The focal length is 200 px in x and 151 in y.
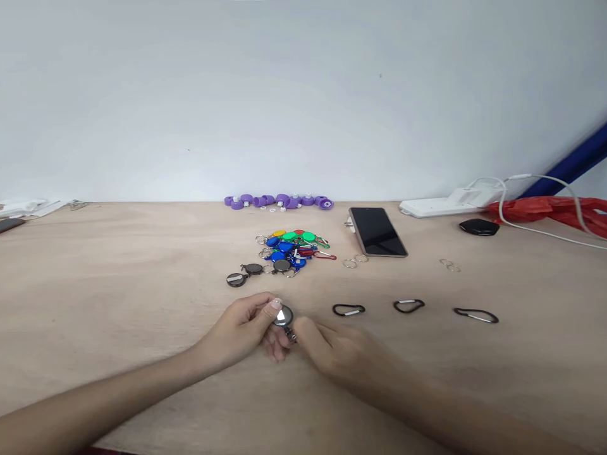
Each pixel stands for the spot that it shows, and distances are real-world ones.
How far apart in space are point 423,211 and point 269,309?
523 millimetres

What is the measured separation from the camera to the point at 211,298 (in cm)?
29.5

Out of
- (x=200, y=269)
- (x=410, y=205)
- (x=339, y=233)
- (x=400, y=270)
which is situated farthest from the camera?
(x=410, y=205)

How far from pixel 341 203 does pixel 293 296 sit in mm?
428

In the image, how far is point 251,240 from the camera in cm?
43.2

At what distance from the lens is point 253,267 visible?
34.9cm

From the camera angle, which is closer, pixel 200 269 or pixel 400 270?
pixel 200 269

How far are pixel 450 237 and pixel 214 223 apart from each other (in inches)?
21.51

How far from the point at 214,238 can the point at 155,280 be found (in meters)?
0.17

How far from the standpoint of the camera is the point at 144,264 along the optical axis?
12.95 inches

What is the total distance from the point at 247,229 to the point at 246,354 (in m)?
0.33

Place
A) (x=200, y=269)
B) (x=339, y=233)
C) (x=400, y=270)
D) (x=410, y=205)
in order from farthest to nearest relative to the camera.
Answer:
(x=410, y=205)
(x=339, y=233)
(x=400, y=270)
(x=200, y=269)

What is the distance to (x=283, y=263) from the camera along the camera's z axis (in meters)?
0.37

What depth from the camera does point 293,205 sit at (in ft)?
1.89

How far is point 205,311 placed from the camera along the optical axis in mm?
276

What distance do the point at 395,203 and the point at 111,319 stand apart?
75.2cm

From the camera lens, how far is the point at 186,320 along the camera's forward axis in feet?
0.84

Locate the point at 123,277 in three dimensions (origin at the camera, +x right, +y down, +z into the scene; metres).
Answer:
(-0.334, 0.128, 0.295)

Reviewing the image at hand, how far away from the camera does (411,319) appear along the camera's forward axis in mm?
332

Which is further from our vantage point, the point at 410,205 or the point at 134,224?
the point at 410,205

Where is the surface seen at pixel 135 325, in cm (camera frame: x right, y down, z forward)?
(-24.4, 19.4, 23.5)

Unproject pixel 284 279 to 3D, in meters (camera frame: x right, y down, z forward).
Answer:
(-0.035, 0.123, 0.356)

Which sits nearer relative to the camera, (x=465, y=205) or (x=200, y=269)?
(x=200, y=269)
